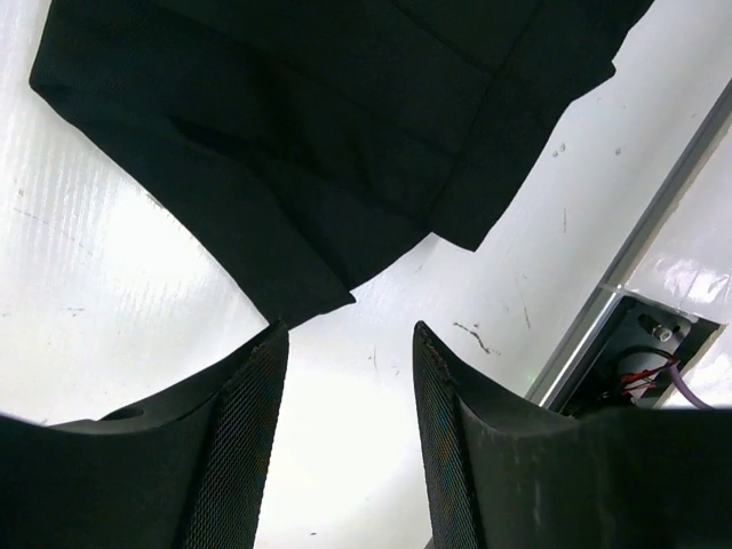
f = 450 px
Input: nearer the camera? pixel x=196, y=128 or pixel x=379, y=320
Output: pixel x=196, y=128
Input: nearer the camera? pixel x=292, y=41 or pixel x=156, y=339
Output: pixel x=292, y=41
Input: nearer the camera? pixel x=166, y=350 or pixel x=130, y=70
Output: pixel x=130, y=70
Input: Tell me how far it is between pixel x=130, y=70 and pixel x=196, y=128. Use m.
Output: 0.031 meters
